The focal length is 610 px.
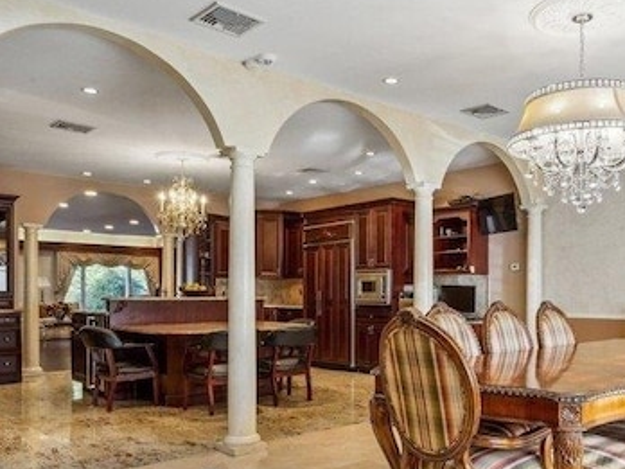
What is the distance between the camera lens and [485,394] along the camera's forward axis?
2.26 meters

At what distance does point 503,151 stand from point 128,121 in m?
3.70

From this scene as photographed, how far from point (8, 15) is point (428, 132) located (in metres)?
3.25

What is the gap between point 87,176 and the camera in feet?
29.9

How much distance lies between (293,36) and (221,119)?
29.6 inches

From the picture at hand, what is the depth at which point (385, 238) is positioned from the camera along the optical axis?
8286mm

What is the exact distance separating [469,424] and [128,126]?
17.2ft

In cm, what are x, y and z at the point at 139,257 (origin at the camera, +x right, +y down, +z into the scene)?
(-458, 69, 1768)

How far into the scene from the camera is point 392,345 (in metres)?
2.24

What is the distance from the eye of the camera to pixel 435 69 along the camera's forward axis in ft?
14.4

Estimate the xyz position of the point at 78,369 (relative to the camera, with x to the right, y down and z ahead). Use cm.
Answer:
(-265, 158, 753)

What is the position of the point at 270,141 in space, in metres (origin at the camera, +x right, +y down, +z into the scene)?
(-0.28, -0.66, 4.56)

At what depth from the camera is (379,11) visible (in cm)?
358

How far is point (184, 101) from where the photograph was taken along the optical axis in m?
5.52

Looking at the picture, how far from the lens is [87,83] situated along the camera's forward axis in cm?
524

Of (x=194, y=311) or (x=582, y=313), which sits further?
(x=194, y=311)

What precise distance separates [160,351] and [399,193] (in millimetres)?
4316

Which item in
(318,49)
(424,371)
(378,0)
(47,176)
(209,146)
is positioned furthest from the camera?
(47,176)

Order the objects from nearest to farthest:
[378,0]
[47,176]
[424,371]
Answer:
[424,371], [378,0], [47,176]

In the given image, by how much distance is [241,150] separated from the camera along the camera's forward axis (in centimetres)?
441

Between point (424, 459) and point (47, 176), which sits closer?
point (424, 459)

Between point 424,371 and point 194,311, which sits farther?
point 194,311

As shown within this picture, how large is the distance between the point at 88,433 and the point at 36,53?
2.80m
